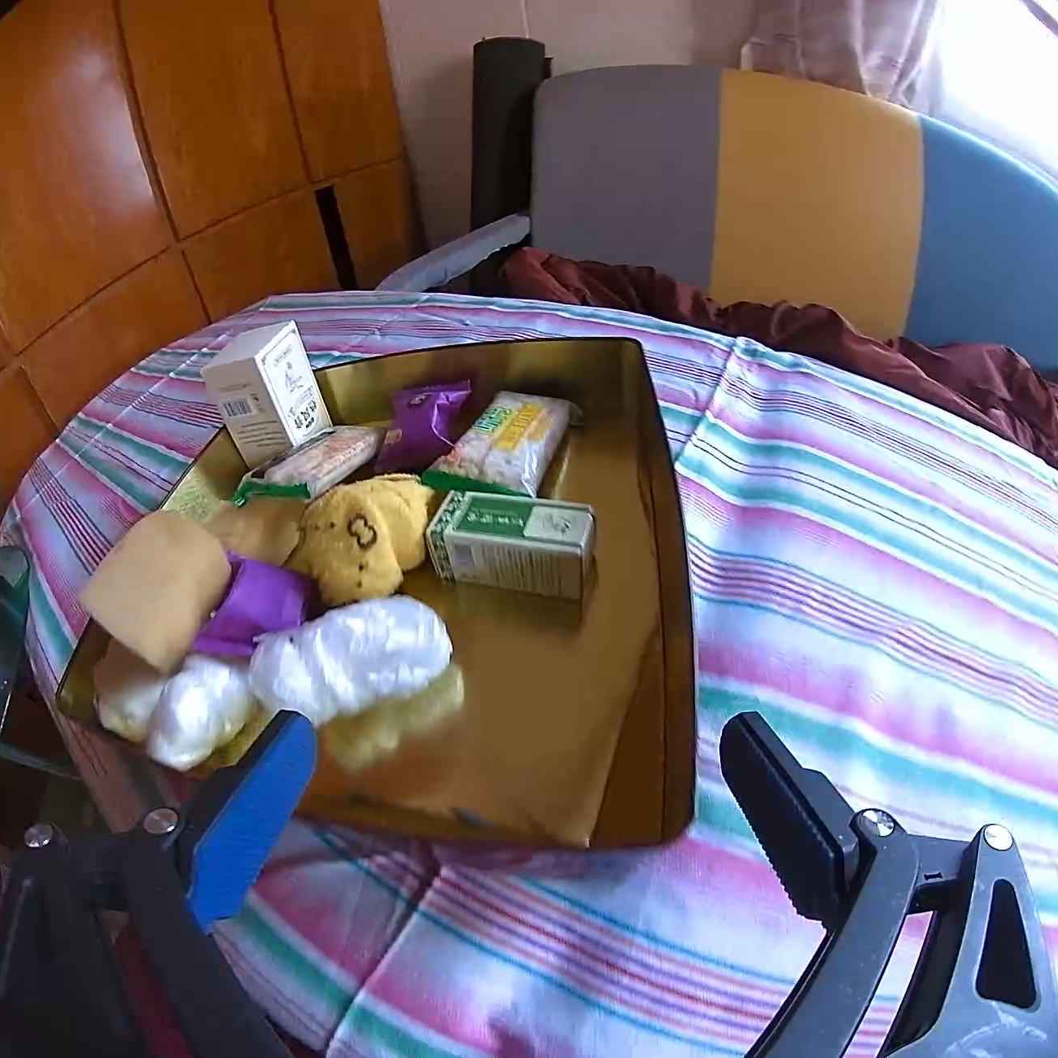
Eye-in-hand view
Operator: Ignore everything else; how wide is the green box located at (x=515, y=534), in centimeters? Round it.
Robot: 4 cm
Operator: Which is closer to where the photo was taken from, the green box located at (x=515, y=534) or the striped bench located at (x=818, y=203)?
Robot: the green box
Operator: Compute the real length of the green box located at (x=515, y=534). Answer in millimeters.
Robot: 72 mm
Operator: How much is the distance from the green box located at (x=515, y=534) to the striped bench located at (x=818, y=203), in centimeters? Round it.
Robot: 86 cm
